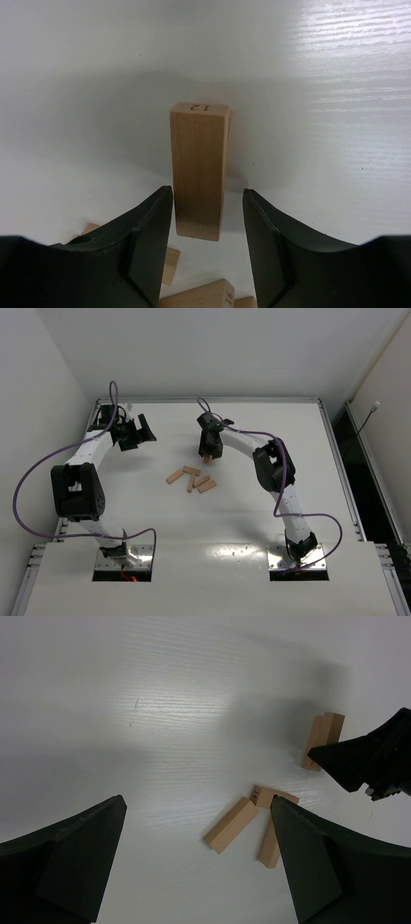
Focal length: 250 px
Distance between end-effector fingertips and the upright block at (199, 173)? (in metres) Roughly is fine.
0.03 metres

